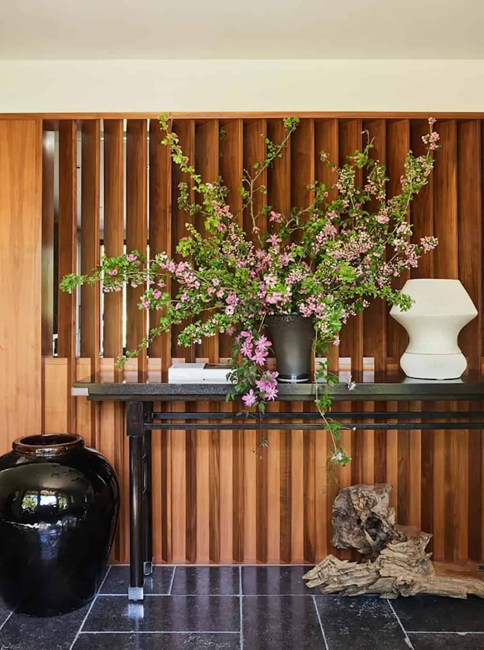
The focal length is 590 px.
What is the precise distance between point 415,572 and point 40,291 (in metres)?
2.35

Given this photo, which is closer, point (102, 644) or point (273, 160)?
point (102, 644)

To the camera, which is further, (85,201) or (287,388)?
(85,201)

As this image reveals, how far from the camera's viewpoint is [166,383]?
2.66 metres

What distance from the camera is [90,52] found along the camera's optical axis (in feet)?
10.0

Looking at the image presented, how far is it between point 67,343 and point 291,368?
4.19 ft

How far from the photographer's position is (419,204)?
10.6 feet

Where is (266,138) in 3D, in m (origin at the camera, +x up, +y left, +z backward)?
(0.98, -0.13, -3.11)

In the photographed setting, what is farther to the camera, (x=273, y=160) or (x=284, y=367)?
(x=273, y=160)

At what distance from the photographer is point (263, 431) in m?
3.19

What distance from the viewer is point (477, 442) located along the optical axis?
3.22 m

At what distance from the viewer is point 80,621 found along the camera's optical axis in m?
2.58

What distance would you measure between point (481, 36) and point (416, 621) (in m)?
2.77

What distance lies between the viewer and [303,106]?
124 inches

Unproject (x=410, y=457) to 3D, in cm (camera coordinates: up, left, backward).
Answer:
(-73, -92, -322)

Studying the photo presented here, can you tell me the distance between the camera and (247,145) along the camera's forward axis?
3.23m

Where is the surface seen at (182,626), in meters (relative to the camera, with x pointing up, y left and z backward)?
(-1.30, 0.26, -2.54)

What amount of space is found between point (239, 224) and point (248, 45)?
2.94 feet

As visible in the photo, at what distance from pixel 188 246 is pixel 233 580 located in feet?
5.56

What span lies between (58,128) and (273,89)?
120 centimetres

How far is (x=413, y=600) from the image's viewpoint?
2773 millimetres
